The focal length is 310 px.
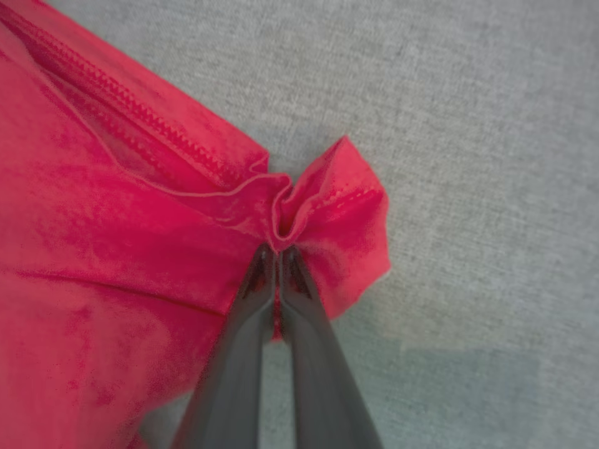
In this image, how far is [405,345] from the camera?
101 millimetres

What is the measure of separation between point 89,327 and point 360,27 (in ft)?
0.421

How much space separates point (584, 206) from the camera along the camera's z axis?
10.1 centimetres

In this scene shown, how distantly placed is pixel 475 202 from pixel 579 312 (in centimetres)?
5.2

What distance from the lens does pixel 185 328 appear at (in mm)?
97

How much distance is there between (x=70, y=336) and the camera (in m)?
0.095

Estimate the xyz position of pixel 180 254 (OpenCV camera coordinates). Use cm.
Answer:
(-3.9, 1.0, 9.5)

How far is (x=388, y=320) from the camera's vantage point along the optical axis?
0.327 ft

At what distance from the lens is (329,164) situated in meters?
0.090

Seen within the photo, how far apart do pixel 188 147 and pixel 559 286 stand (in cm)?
12.4

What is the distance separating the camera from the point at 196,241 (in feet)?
0.309

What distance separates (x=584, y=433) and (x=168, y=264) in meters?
0.156

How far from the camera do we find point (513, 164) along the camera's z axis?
0.321 feet

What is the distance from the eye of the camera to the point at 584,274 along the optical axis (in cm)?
10.4

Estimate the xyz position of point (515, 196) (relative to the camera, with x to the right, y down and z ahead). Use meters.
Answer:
(0.065, -0.009, 0.099)

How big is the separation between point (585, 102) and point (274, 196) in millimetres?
99

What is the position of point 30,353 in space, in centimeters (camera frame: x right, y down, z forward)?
(-9.4, 4.5, 9.4)

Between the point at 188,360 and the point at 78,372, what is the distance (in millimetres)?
39
